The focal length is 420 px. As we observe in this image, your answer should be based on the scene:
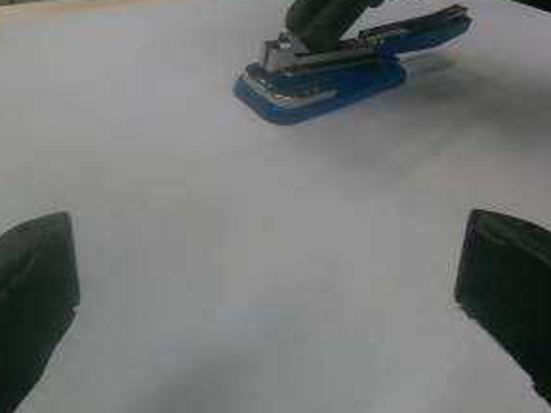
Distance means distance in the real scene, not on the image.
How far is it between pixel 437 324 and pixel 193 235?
11.1cm

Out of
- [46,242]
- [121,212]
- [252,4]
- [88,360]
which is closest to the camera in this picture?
[46,242]

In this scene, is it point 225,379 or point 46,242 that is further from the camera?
point 225,379

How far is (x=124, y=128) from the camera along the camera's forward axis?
0.780ft

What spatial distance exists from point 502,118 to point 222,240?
0.789 feet

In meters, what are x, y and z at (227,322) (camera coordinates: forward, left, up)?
(0.161, 0.019, -0.045)

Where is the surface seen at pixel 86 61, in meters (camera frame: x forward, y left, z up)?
(0.288, 0.139, 0.107)

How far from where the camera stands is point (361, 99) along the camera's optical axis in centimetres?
30.4

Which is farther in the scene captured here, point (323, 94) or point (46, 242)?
point (323, 94)

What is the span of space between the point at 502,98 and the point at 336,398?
0.953 feet

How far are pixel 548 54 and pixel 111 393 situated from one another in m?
0.477

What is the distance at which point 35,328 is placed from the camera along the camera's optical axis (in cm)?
7.1

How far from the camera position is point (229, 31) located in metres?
0.363

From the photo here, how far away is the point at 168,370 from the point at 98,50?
10.20 inches

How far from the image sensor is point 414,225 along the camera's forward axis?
22.0 cm

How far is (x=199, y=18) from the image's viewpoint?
37.3 centimetres

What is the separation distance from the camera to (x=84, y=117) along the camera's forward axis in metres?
0.239

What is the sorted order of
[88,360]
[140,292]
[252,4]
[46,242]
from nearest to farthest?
1. [46,242]
2. [88,360]
3. [140,292]
4. [252,4]

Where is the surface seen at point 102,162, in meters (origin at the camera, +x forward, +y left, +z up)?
(0.214, 0.094, 0.024)

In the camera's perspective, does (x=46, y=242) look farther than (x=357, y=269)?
No

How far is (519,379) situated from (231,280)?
4.55 inches

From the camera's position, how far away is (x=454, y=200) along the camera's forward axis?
24.1 centimetres

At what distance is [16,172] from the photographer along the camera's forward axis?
19.7 centimetres
